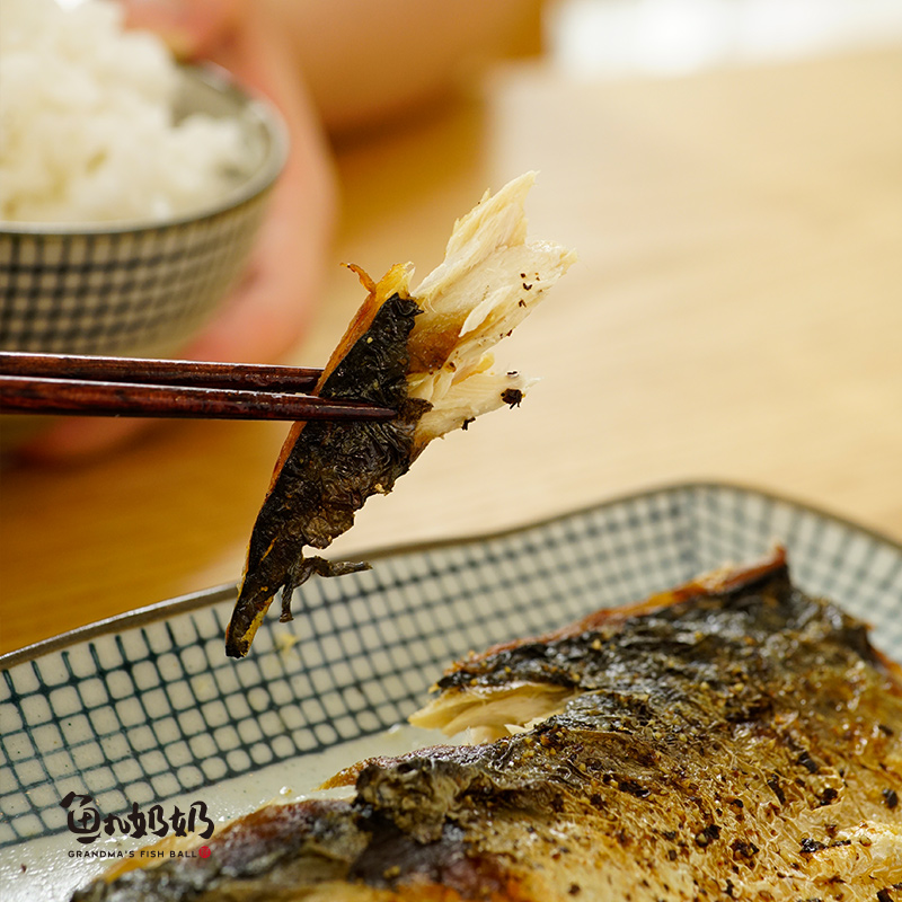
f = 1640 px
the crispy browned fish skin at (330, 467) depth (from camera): 0.211 m
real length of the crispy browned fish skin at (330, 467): 0.051 m
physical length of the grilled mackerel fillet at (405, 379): 0.073 m
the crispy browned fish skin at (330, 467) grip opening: 0.014 m
